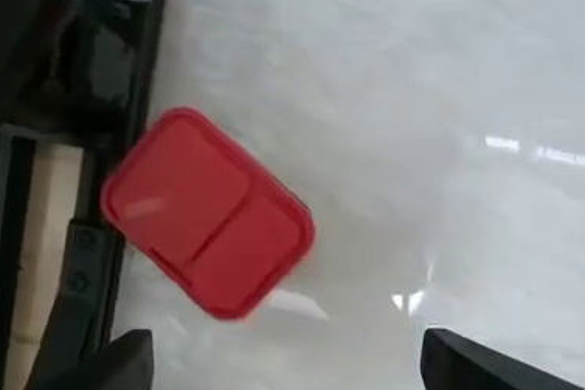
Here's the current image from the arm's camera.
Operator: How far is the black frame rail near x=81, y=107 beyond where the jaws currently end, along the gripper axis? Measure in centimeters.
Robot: That'd be 11.5 centimeters.
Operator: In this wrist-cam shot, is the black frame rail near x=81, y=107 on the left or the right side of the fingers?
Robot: Confirmed: left.
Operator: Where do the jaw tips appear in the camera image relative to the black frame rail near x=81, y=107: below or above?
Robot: The jaw tips appear below the black frame rail near x=81, y=107 in the camera image.
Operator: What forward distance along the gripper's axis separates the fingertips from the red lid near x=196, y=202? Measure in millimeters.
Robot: I'd say 66 millimeters.
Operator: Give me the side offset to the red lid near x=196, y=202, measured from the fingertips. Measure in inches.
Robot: My estimate is 1.0 inches to the left.
